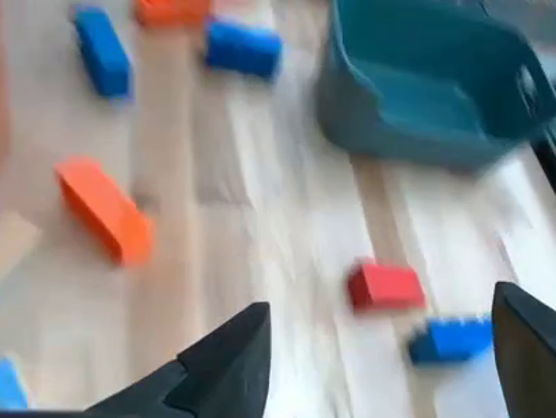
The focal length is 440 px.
The red block seen at (384, 286) doesn't move. Which direction in the frame, up or down, does the blue block seen at (245, 49) have to travel to reach it?
Answer: Down
On screen, must the blue block seen at (245, 49) move down or up to reach the blue brick seen at (453, 341)?
Answer: Down
In the picture, is the red block seen at (384, 286) further left or further right than the blue block seen at (245, 49)?
Answer: Right
Which way, left or right, should the blue block seen at (245, 49) be dragged across the image to reach the blue brick seen at (453, 341)?
Answer: Right
Does the red block seen at (384, 286) have a width smaller than 3 inches? Yes or no?
Answer: Yes
